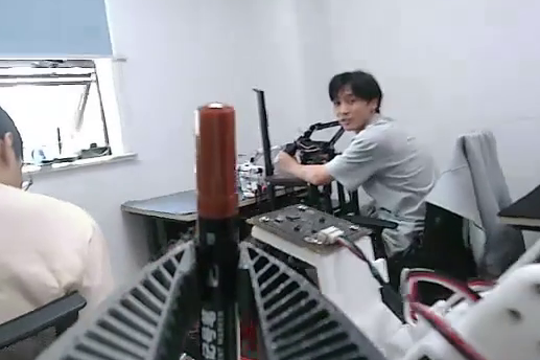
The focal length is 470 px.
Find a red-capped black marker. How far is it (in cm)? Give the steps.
Position in the image: (216, 155)
Endpoints: (197, 257), (238, 257)
Span in pixels = 238 - 197 = 41 px
Actual span ≈ 1.1 cm
Distance = focal length × actual span / span in pixels = 470 × 1.1 / 41 = 12.6 cm
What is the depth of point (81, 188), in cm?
233.1
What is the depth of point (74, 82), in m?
2.378
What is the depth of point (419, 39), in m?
2.396
